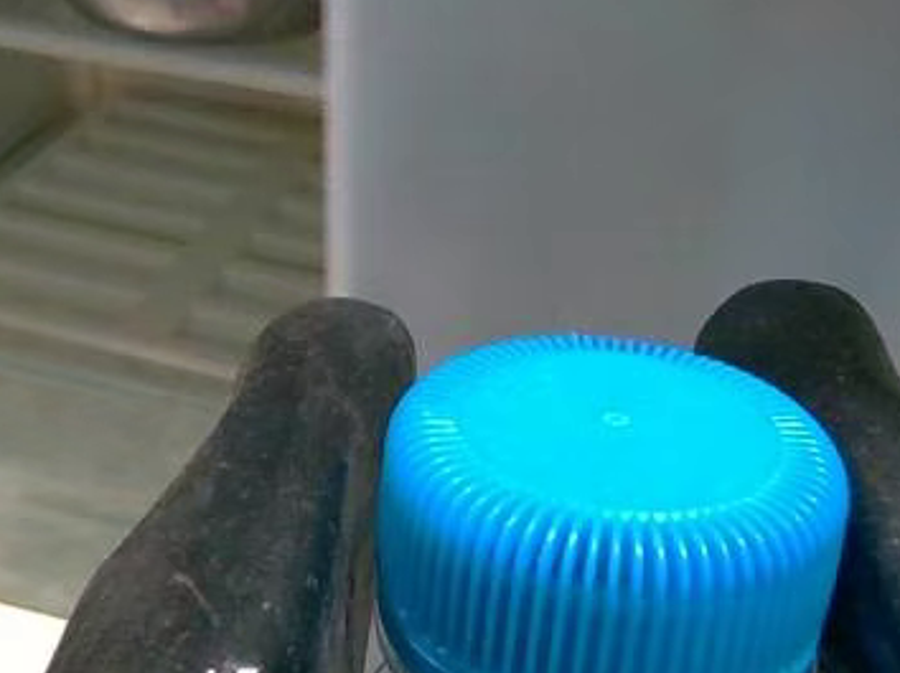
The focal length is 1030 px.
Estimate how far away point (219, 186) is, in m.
0.623
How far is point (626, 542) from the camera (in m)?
0.059
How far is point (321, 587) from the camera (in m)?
0.061
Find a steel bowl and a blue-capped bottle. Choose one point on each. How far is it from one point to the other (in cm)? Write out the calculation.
Steel bowl: at (141, 8), depth: about 40.0 cm
Blue-capped bottle: at (613, 516), depth: about 6.0 cm
Difference across the image: about 18.5 cm
Depth difference = 40.0 - 6.0 = 34.0 cm
Straight-line distance = sqrt(difference across the image^2 + depth difference^2) = sqrt(18.5^2 + 34.0^2) = 38.7 cm
